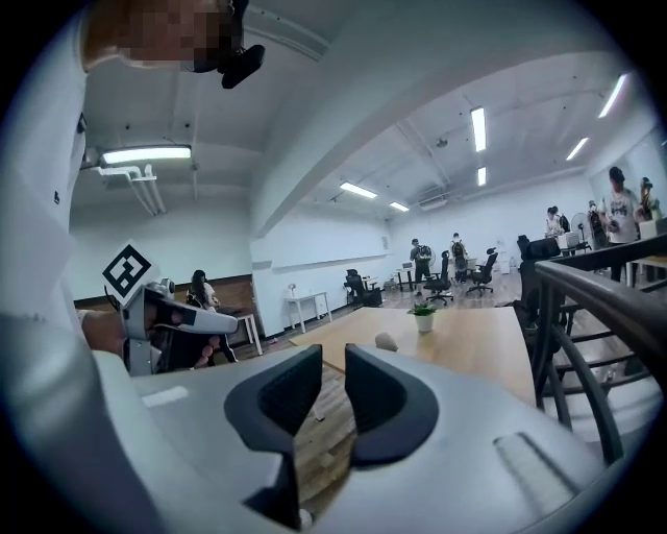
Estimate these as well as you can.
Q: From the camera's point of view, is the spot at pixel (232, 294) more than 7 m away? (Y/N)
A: N
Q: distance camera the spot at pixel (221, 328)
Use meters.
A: The depth is 0.18 m.
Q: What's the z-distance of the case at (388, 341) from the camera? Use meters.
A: That's 0.66 m.
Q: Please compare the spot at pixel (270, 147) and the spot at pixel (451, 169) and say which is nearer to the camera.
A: The closer one is the spot at pixel (270, 147).
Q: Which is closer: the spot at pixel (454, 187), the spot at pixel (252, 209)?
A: Looks like the spot at pixel (252, 209).
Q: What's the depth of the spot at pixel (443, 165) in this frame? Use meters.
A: Its depth is about 3.40 m.
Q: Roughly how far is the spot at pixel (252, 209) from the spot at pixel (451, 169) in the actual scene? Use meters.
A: ~5.42 m
